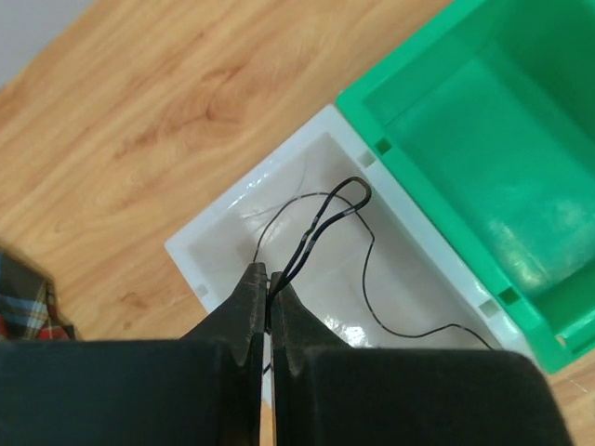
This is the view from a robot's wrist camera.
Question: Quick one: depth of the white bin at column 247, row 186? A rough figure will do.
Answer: approx. 21 centimetres

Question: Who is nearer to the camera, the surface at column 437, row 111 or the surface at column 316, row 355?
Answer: the surface at column 316, row 355

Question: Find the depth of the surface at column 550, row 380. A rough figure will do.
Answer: approx. 25 centimetres

